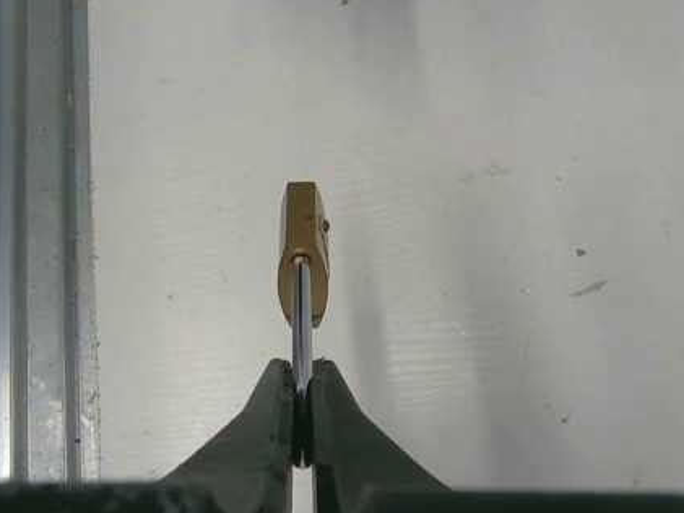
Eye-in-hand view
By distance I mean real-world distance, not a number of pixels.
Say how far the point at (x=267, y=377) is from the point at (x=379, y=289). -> 16.7 centimetres
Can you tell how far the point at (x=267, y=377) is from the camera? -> 12.8 centimetres
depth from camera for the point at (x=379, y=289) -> 29.1 centimetres
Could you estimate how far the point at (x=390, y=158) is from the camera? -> 30.6 centimetres
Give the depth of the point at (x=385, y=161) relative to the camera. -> 30.6 centimetres
